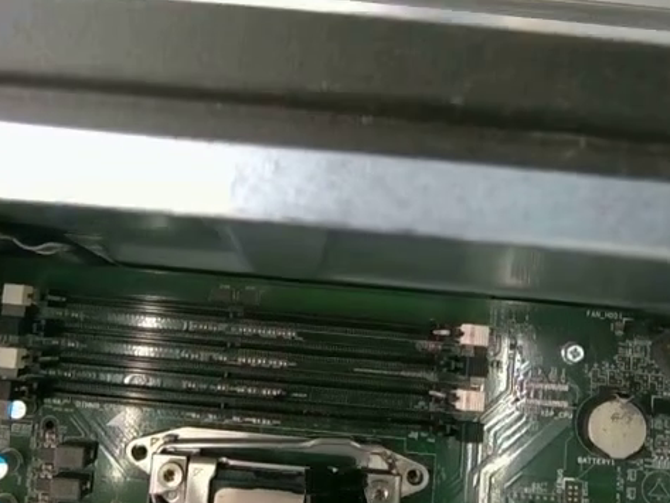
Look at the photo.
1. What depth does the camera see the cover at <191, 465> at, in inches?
7.0 inches
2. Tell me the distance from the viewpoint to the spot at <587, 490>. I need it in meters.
0.192 meters
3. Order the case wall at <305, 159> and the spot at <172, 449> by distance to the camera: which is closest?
the case wall at <305, 159>
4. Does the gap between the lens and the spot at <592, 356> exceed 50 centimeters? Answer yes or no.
no
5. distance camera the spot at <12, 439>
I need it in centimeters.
18.1 centimeters
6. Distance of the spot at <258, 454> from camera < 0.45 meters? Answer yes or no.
yes
